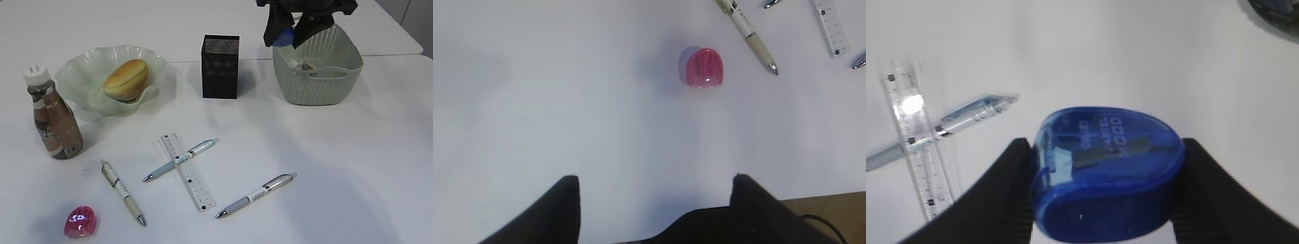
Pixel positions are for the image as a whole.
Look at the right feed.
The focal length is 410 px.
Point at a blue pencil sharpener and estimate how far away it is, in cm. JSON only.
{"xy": [1106, 173], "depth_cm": 9.8}
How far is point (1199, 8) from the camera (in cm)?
28.3
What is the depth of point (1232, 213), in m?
0.079
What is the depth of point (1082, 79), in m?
0.302
